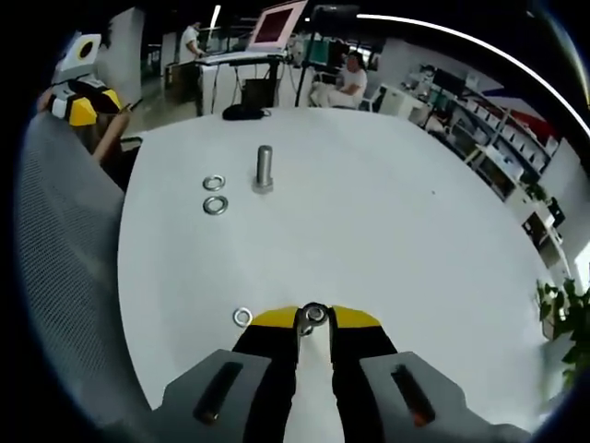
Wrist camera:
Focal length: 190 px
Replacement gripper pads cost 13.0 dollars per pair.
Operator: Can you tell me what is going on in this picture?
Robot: A gripper with yellow-marked fingers holds a small metal part over a white table with some metal hardware on it, in a room where people and a laptop can be seen in the background.
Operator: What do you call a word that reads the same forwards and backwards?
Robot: A word that reads the same in both directions is called a palindrome.
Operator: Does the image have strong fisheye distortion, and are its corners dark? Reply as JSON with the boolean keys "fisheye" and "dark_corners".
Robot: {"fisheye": true, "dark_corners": true}
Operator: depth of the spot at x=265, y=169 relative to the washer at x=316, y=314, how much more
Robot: about 13.6 cm
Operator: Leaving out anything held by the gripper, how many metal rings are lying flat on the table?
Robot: Three rings
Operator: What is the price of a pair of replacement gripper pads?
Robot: A pair of replacement gripper pads costs 13.0 dollars.
